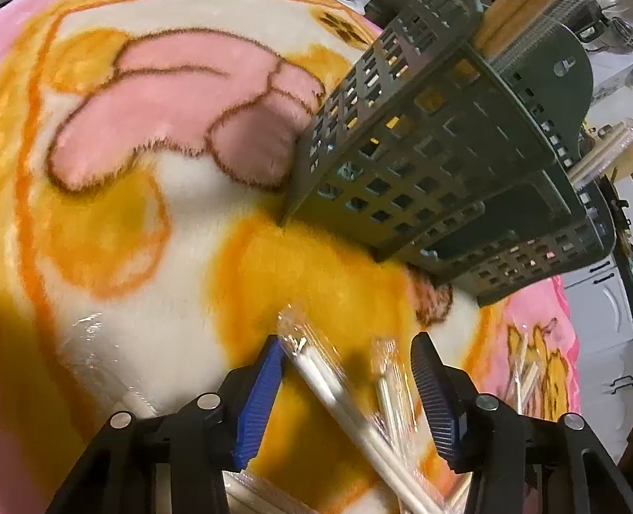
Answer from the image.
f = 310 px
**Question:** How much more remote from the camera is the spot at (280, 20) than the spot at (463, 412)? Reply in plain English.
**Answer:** 0.156 metres, approximately.

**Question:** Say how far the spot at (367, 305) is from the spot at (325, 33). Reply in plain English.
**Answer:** That's roughly 0.283 metres.

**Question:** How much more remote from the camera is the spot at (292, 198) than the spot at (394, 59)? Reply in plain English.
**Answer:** Estimated 0.039 metres.

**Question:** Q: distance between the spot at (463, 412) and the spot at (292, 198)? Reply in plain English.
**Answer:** approx 0.108 metres

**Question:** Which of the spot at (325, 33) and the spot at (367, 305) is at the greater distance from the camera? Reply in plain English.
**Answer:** The spot at (325, 33).

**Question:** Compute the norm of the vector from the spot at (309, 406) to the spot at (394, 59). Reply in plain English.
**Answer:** About 0.137 metres apart.

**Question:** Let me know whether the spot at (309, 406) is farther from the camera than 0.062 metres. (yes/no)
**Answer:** yes

